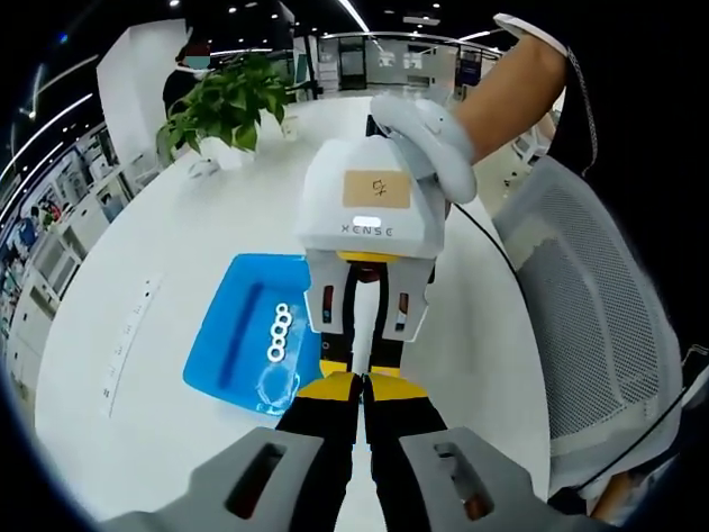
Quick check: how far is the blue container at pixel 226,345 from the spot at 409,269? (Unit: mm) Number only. 219
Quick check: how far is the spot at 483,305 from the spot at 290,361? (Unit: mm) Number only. 236
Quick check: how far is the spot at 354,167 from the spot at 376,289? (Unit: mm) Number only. 213
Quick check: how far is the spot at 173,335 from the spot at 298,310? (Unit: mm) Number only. 193
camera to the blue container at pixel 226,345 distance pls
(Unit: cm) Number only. 23.3
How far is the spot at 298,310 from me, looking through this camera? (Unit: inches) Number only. 10.6
